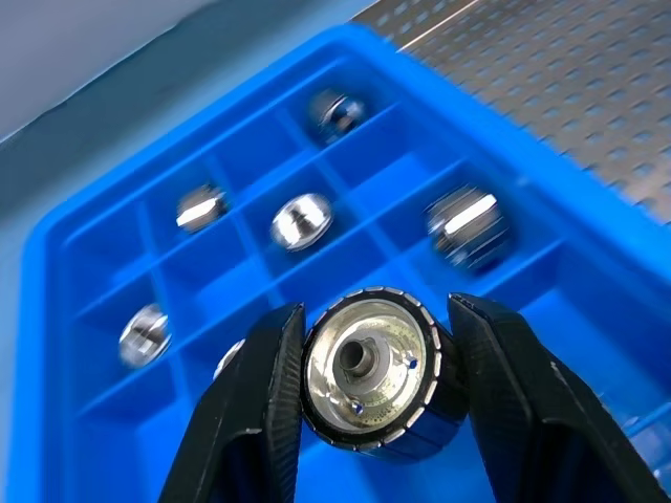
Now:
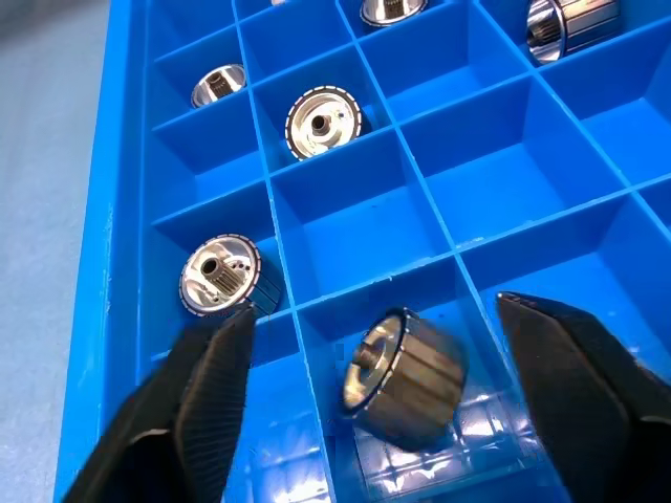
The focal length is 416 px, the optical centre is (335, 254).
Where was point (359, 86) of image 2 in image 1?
hidden
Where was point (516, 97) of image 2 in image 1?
hidden
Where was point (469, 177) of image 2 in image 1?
hidden
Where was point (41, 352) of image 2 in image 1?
out of view
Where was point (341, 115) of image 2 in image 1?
hidden
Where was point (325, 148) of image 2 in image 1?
hidden
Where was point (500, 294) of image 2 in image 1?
on the gripper
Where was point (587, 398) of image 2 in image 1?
on the gripper
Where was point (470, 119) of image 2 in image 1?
hidden
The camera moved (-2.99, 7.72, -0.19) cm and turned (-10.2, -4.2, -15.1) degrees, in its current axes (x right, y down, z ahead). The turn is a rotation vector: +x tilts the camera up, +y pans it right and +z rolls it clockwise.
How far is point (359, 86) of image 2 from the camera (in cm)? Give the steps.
Match in image 1: hidden, so can't triangulate
Depth: about 18.6 cm
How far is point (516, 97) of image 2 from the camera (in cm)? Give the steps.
Match in image 1: hidden, so can't triangulate
Depth: about 14.9 cm
